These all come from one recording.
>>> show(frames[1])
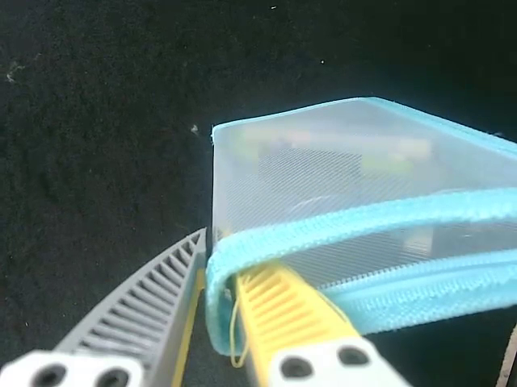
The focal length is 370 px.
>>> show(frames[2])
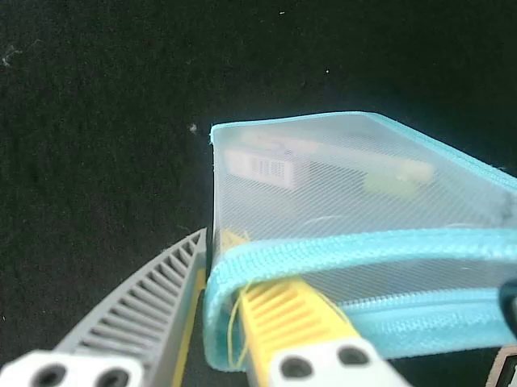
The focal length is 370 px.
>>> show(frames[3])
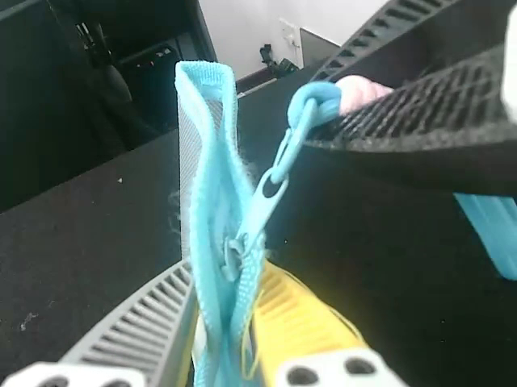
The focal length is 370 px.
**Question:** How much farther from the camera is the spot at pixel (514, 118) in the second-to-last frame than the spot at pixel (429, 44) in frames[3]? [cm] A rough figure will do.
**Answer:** 13cm

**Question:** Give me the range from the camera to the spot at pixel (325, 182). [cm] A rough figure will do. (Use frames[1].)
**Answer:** 20cm

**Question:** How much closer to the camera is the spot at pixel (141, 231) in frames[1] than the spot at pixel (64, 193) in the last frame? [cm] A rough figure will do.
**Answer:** 23cm

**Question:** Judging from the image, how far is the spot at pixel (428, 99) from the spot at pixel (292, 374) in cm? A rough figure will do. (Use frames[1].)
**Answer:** 21cm

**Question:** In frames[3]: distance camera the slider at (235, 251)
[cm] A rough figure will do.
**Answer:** 12cm

